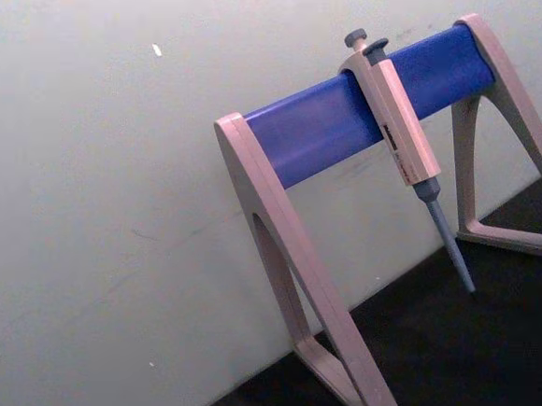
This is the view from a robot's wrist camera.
The point at (540, 241) has a depth from the camera of 40.5 cm.
The point at (381, 370) has a depth from the camera of 37.5 cm.
The point at (57, 315) has a depth from the camera of 37.8 cm.
The point at (178, 194) has a depth from the camera of 39.7 cm.
The point at (197, 190) has a depth from the camera of 40.3 cm.
